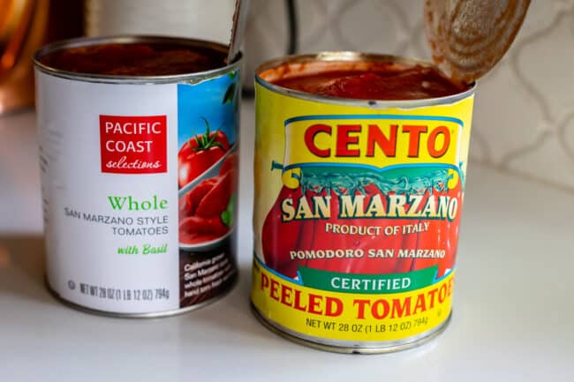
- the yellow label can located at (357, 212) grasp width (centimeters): 9.3
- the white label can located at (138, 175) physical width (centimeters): 9.1
